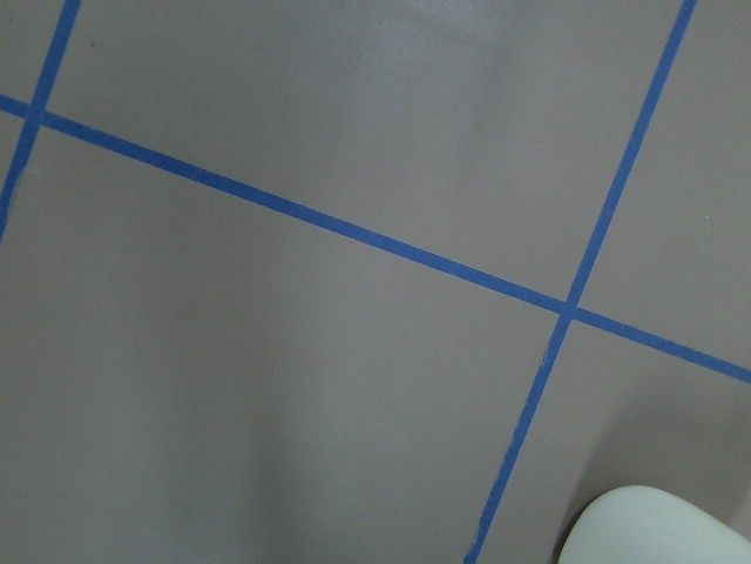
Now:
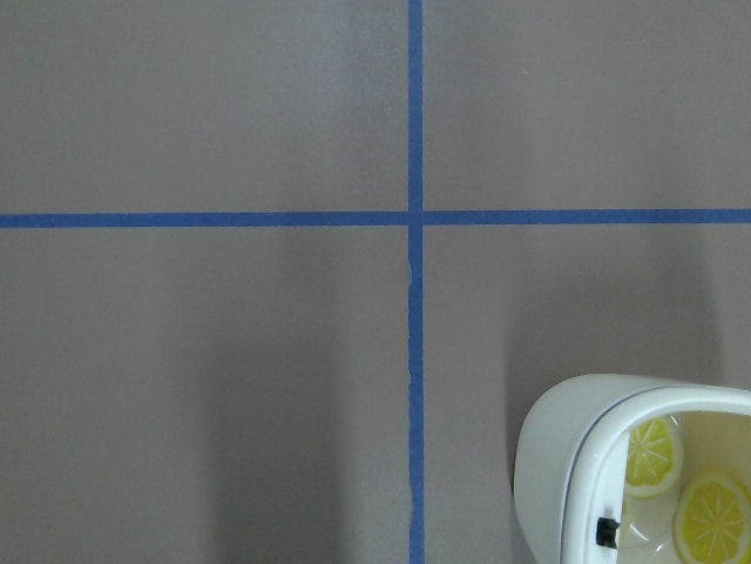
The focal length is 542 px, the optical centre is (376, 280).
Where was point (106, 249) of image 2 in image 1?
[287, 238]
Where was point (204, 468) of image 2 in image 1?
[315, 460]
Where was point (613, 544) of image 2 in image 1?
out of view
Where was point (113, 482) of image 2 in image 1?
[229, 448]
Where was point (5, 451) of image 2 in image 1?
[133, 391]
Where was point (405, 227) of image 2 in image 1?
[557, 315]
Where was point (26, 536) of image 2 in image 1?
[133, 471]
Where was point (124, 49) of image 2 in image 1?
[367, 44]
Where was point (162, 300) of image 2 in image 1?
[325, 304]
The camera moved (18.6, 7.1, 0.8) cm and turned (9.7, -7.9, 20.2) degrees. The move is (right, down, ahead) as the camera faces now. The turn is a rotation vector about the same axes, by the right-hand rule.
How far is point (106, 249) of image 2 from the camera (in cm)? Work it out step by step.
In image 1: (287, 238)
Lens distortion: small
Without the rotation = (287, 238) rotated by (-9.7, 7.9, -20.2) degrees = (368, 348)
Disparity in x = 368 - 106 = 262 px
Pixels from centre = 368 - 376 = -8 px
Depth = (focal length * move right - pixels from centre * move ahead) / disparity = (542 * 18.6 - (-8) * 0.8) / 262 = (10081.2 - (-6.4)) / 262 = 10087.6 / 262 = 38.5 cm
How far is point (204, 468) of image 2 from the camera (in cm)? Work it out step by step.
In image 1: (315, 460)
Lens distortion: small
Without the rotation = (315, 460) rotated by (-9.7, 7.9, -20.2) degrees = (475, 565)
Disparity in x = 475 - 204 = 271 px
Pixels from centre = 475 - 376 = 99 px
Depth = (focal length * move right - pixels from centre * move ahead) / disparity = (542 * 18.6 - 99 * 0.8) / 271 = (10081.2 - 79.2) / 271 = 10002 / 271 = 36.9 cm
